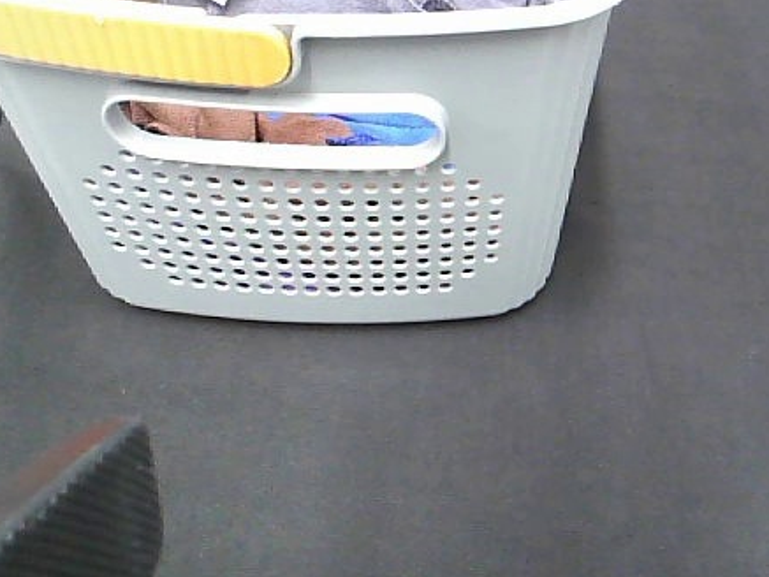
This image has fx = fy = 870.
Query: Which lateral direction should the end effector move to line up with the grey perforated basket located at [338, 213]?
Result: left
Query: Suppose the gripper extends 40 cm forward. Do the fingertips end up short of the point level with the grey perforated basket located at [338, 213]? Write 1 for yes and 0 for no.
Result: 0
